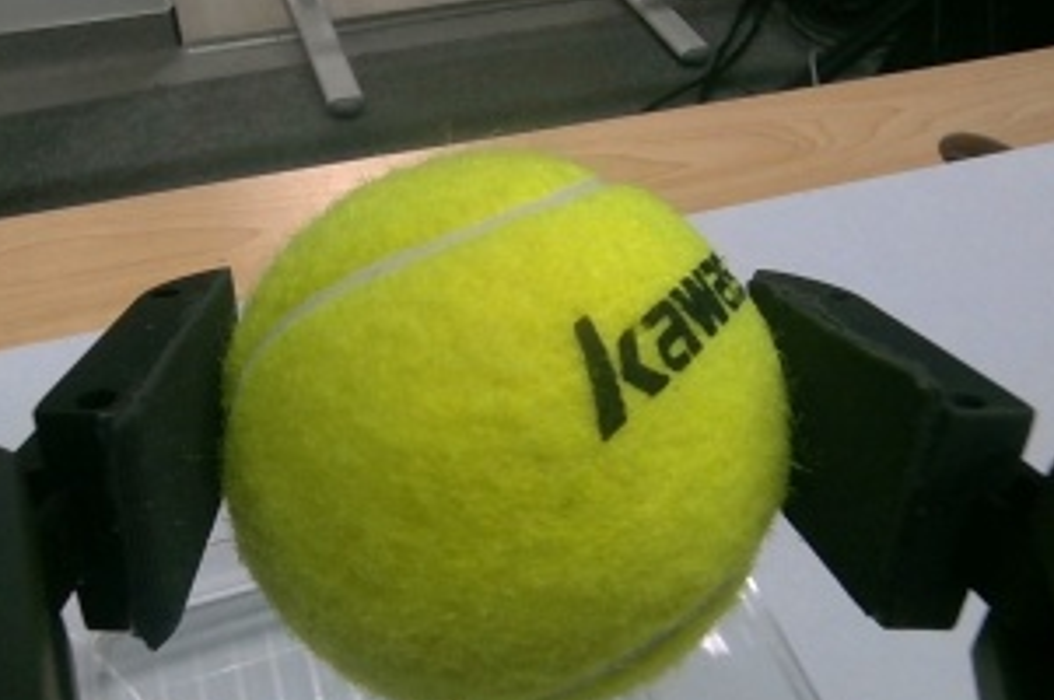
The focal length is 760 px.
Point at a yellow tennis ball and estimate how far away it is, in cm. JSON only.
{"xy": [505, 432], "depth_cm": 7.6}
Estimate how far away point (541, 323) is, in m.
0.08
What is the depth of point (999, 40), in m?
1.32
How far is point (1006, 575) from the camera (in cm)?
7.6
